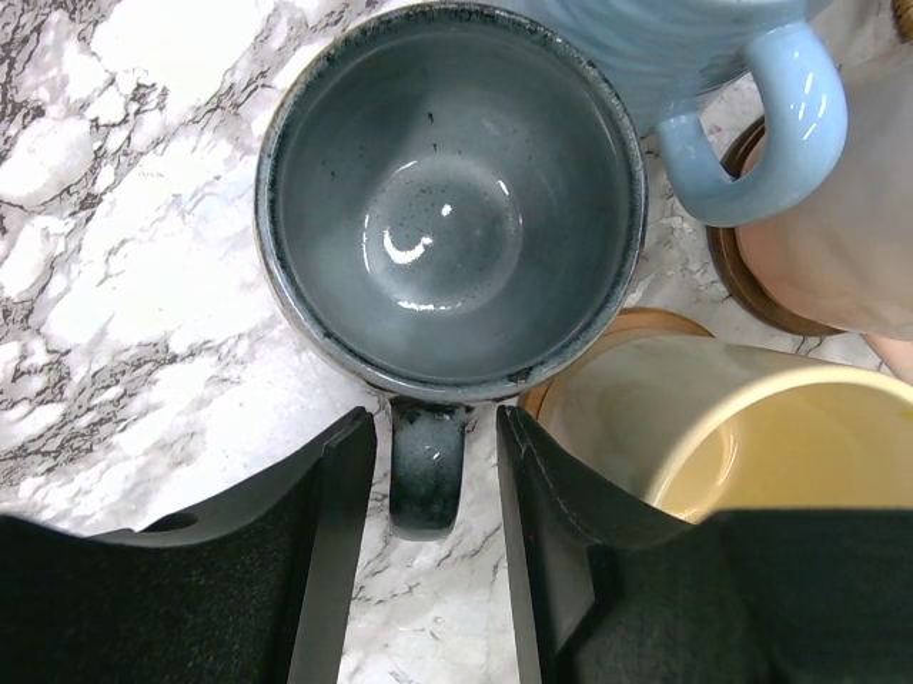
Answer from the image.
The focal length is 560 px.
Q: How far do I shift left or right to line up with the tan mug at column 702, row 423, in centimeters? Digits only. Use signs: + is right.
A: 5.5
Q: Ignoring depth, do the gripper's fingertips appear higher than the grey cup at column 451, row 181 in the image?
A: no
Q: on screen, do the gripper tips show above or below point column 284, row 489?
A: above
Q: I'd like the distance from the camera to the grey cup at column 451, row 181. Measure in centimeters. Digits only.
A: 14.2
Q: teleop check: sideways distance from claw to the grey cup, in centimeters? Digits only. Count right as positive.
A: 0.5
